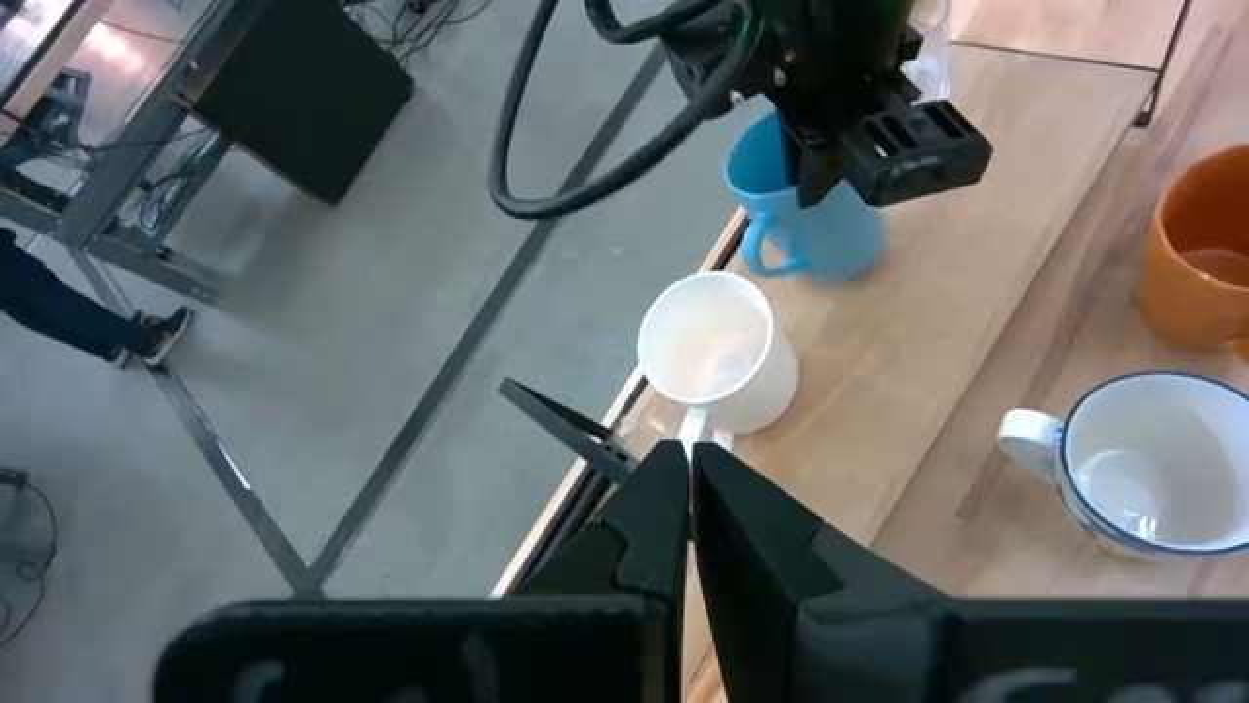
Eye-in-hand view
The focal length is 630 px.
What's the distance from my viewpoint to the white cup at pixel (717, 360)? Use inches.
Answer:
around 15 in
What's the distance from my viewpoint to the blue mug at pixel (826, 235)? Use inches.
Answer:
around 16 in
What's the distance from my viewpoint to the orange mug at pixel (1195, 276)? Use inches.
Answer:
around 13 in
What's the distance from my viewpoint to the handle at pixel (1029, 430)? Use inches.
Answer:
around 13 in
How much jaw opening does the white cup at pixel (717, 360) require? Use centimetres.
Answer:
around 8 cm
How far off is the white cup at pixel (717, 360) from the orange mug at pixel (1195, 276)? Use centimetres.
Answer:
around 25 cm
